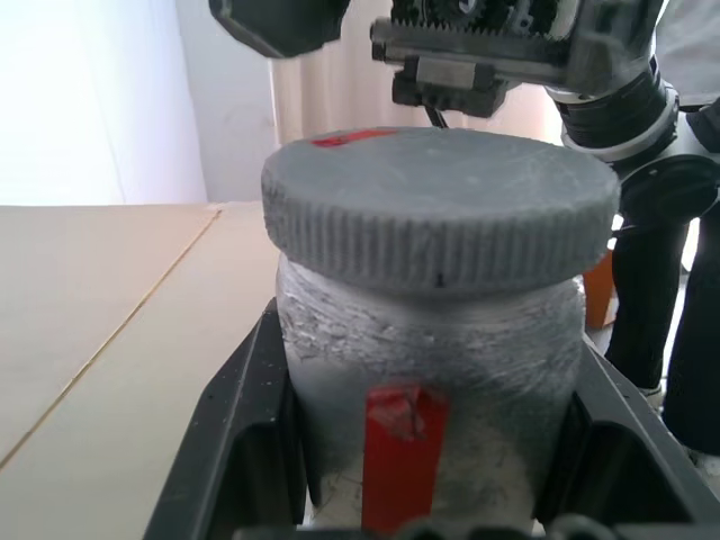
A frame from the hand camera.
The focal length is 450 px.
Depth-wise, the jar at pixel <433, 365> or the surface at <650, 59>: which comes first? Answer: That's the jar at pixel <433, 365>.
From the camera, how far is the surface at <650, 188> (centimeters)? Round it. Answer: Looks like 28 cm.
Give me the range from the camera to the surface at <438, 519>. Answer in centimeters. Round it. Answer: About 6 cm.
